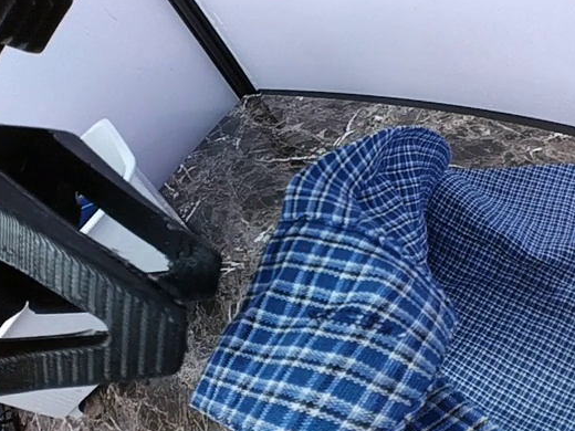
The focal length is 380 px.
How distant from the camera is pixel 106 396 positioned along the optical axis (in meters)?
0.391

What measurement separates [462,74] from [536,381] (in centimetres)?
33.9

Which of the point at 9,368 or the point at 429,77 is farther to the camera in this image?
the point at 429,77

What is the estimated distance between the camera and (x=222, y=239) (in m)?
0.465

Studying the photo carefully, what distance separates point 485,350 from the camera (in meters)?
0.235

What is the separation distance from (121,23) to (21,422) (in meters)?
0.680

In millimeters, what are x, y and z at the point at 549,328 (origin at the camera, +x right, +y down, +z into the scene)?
(188, 82, 219)

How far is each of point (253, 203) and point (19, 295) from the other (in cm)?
36.9

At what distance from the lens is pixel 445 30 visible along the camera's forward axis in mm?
358

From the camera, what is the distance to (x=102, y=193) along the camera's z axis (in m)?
0.111

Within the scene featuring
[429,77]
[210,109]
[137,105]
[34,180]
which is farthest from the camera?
[210,109]

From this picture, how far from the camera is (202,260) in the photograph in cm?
11.2

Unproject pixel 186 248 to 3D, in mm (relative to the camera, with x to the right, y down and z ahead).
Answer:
(-30, 10, 111)

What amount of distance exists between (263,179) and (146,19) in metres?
0.375

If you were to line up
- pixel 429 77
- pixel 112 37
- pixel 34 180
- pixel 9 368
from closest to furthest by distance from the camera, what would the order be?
pixel 9 368 → pixel 34 180 → pixel 429 77 → pixel 112 37

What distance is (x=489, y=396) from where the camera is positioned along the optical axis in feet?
0.710

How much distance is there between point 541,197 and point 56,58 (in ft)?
2.209

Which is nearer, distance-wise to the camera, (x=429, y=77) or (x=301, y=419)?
(x=301, y=419)

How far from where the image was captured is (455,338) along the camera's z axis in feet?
0.833

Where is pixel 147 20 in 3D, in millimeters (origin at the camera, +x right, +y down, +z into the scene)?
(-247, -343, 575)

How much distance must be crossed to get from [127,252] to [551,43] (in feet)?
1.488

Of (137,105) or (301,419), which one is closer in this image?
(301,419)

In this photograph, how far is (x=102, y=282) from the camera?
0.212 ft
